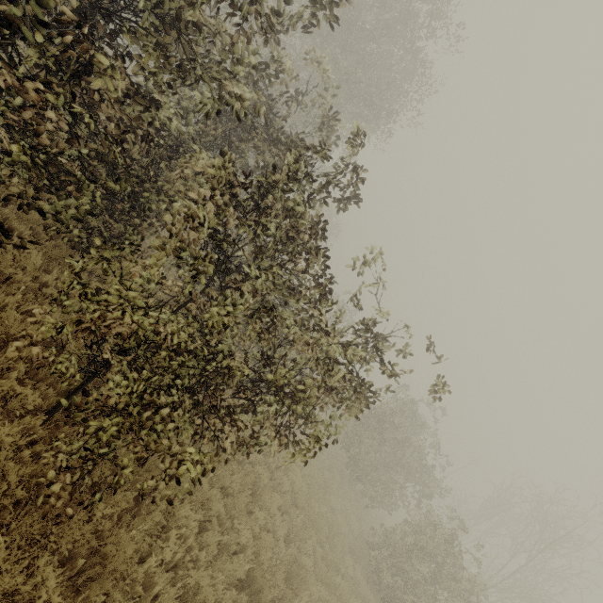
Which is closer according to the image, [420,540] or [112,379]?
[112,379]

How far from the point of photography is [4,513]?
3666 mm

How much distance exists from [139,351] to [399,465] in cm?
1713

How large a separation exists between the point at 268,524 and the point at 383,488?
480 inches

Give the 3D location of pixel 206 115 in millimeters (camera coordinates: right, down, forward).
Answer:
(-994, -1954, 3166)

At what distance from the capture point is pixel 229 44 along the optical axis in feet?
13.5

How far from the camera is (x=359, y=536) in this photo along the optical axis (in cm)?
1448

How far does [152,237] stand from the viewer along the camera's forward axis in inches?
453

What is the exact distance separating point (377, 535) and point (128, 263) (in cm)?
1692

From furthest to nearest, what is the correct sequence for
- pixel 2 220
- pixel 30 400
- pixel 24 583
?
pixel 2 220, pixel 30 400, pixel 24 583

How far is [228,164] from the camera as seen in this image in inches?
146

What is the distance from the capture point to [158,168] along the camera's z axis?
22.6ft

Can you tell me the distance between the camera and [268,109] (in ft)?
24.2

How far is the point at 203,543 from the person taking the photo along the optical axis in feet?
19.5

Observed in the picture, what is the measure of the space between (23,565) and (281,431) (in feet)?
11.2

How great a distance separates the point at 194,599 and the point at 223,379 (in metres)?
4.01

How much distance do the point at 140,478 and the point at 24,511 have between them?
198 cm

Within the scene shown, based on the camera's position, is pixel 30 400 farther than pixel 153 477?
Yes

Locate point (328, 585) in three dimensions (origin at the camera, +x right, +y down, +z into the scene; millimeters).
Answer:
(862, 9120, 9680)

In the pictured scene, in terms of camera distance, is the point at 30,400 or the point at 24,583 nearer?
the point at 24,583

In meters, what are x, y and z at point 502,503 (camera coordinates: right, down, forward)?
(16.03, 16.11, 24.03)

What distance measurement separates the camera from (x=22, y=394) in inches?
173

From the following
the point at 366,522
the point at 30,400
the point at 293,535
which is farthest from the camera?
the point at 366,522
